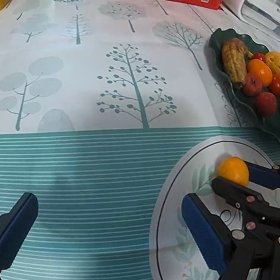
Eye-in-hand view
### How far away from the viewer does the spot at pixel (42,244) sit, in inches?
4.7 inches

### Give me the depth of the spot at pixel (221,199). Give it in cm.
16.6 centimetres

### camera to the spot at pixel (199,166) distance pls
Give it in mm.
176 millimetres

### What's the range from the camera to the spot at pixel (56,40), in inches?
8.3 inches

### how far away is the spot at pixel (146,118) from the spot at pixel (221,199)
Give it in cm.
11.3 centimetres

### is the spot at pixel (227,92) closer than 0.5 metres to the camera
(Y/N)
Y

